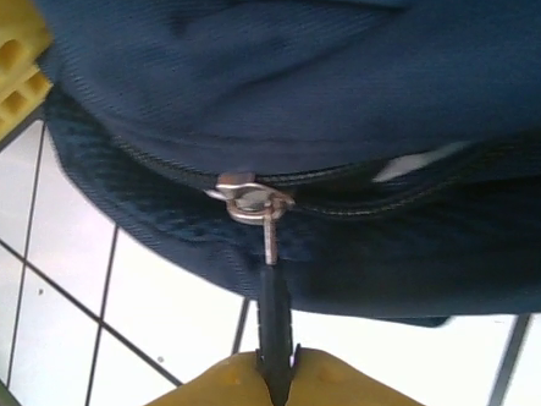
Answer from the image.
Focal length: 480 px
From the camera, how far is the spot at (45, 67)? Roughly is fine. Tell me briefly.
15 cm or so.
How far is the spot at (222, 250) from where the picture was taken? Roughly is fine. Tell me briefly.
12 cm, roughly.
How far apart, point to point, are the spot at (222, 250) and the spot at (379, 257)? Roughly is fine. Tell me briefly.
It's about 4 cm.
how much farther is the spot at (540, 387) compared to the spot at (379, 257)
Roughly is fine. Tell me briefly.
Roughly 3 cm farther from the camera.
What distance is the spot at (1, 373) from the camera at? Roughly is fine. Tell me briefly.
Around 36 cm.
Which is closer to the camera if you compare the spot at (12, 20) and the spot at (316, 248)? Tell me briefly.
Pretty sure it's the spot at (316, 248).
